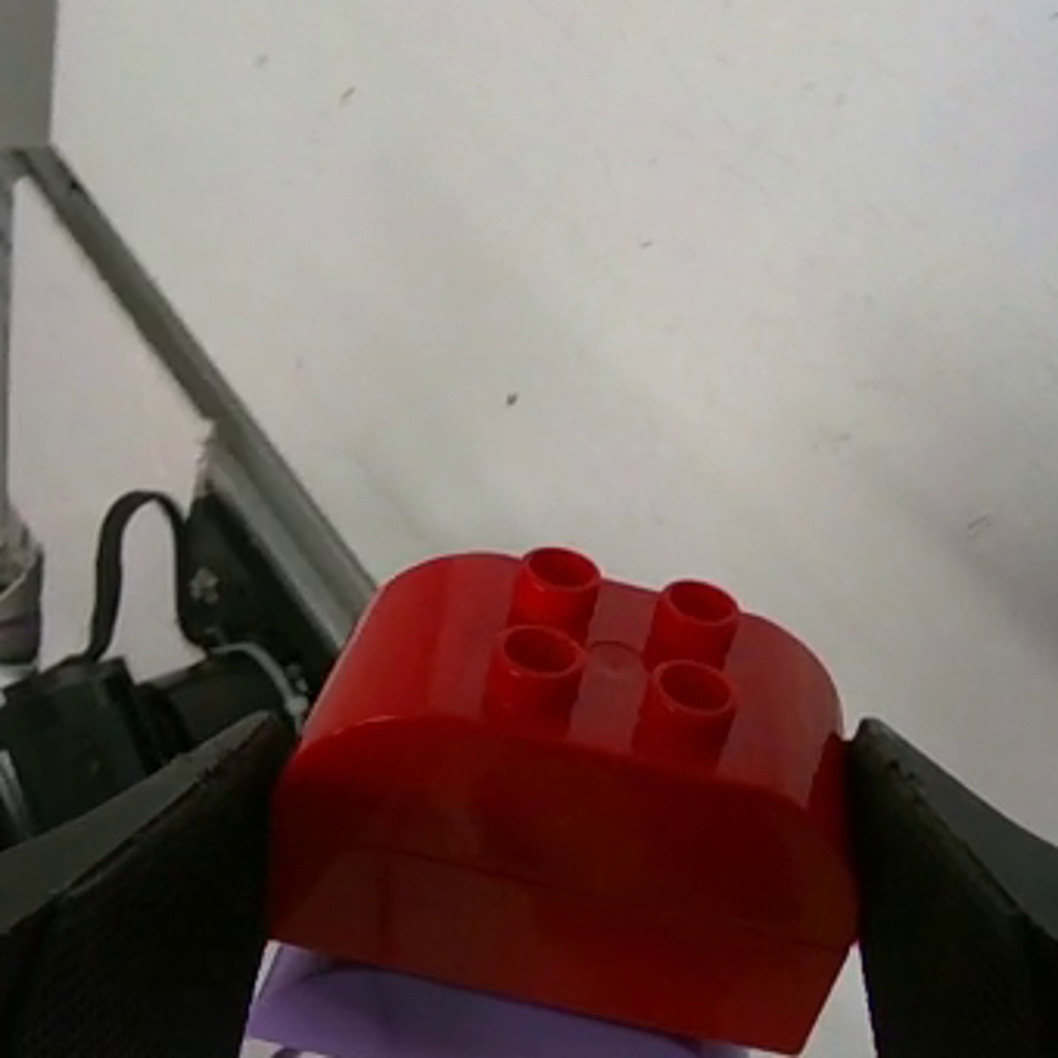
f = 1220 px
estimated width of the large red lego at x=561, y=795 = 6cm.
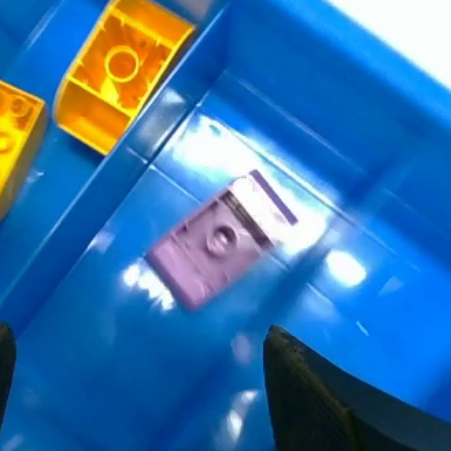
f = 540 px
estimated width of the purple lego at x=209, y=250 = 3cm.
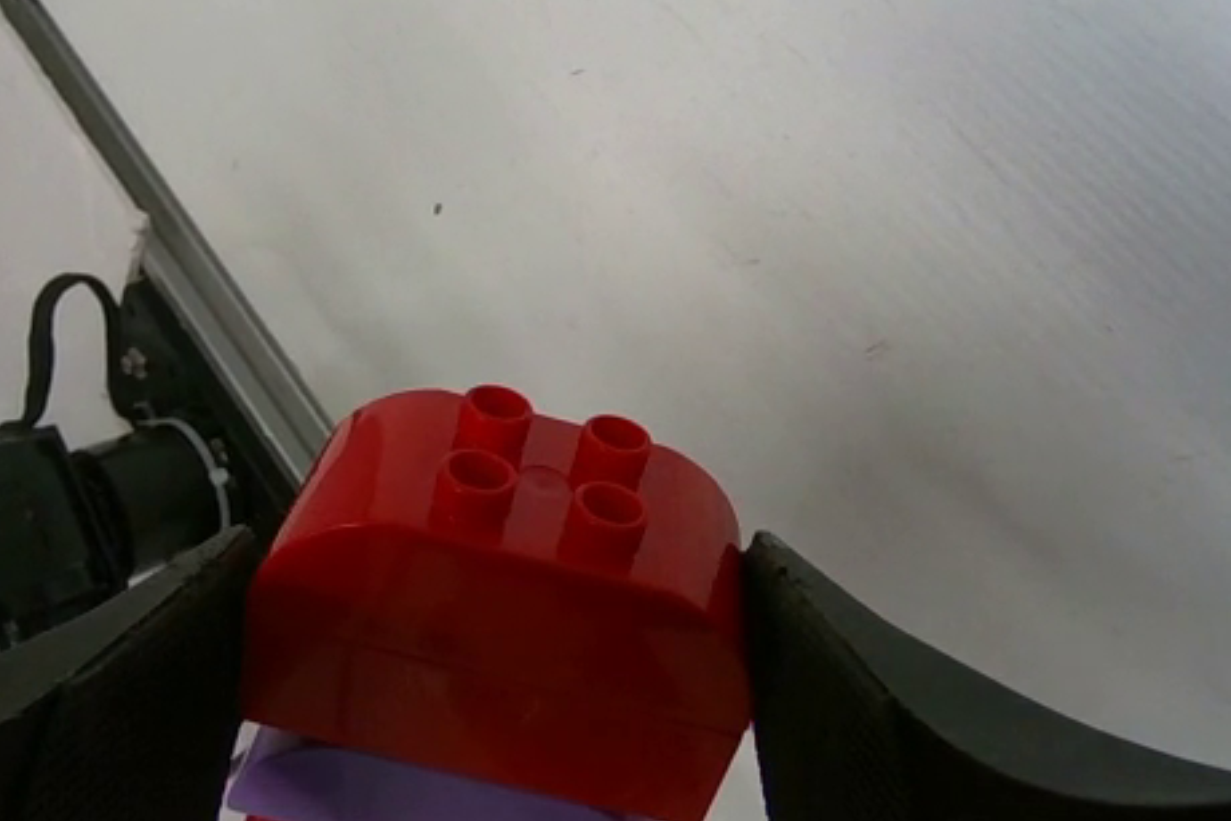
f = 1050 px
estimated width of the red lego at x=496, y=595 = 6cm.
